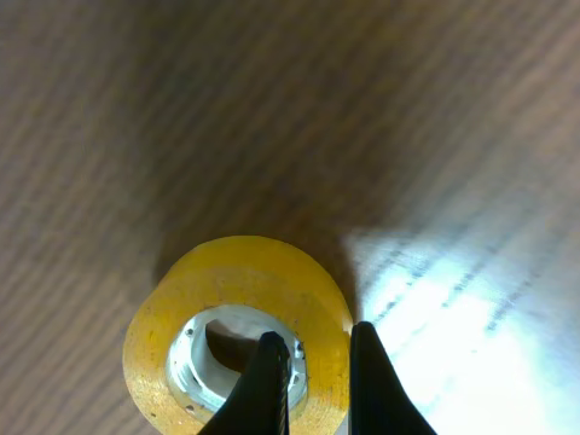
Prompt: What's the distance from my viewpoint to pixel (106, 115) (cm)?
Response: 9.5 centimetres

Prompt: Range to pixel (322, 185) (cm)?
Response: 9.4 centimetres

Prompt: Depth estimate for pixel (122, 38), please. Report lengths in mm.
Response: 89 millimetres

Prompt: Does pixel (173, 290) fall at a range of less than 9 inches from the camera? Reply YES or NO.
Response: YES

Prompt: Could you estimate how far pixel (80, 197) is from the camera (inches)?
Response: 4.0 inches

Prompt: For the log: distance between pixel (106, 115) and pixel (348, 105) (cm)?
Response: 5.7 centimetres

